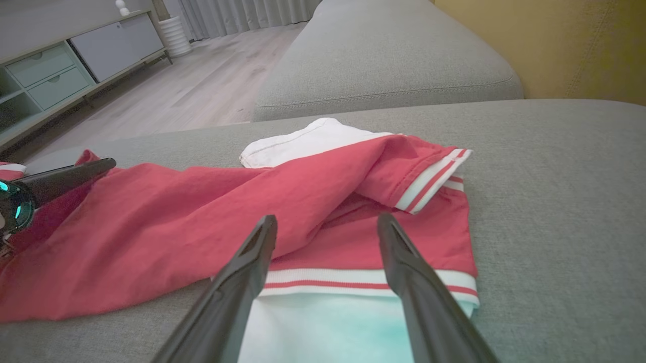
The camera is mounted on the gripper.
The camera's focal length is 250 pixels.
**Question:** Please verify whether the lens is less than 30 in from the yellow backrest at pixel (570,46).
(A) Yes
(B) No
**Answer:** (A)

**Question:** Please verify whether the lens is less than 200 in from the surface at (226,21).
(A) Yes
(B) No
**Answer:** (A)

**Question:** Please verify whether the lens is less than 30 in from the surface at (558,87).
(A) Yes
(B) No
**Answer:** (A)

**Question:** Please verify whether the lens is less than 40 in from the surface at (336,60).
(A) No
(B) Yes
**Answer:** (B)

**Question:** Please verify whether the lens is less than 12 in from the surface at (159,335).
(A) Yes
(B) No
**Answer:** (A)

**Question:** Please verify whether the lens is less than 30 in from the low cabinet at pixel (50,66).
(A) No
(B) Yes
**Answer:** (A)

